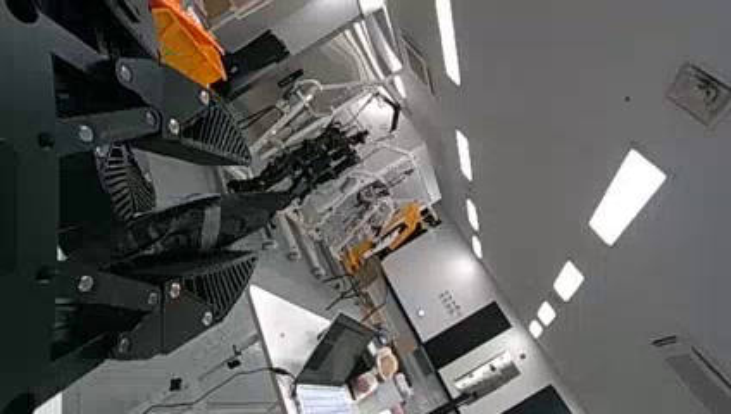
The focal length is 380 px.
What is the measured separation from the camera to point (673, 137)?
85.29 inches

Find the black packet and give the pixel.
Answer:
(202, 225)

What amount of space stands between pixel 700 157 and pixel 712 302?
120.4cm

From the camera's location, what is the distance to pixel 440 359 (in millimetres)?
7962

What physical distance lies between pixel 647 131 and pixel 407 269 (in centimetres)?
643.8

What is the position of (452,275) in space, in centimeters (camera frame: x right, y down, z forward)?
(182.0, 156.9, 840.2)

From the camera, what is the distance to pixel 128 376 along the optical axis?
4.814 feet

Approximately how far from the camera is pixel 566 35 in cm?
255.4

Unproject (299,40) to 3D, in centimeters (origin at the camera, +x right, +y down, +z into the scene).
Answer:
(-86.1, -196.5, 444.5)

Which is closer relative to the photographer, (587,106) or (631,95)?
(631,95)

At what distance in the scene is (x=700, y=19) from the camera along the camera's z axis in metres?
1.724

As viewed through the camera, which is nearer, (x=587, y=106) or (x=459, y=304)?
(x=587, y=106)

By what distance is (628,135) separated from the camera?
8.184ft

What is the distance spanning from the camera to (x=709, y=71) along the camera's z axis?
1.788 meters

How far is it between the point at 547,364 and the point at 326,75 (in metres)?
7.343

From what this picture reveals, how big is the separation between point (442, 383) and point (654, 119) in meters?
7.107

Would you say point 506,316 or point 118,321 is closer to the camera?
point 118,321

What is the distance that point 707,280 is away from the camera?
8.267 ft
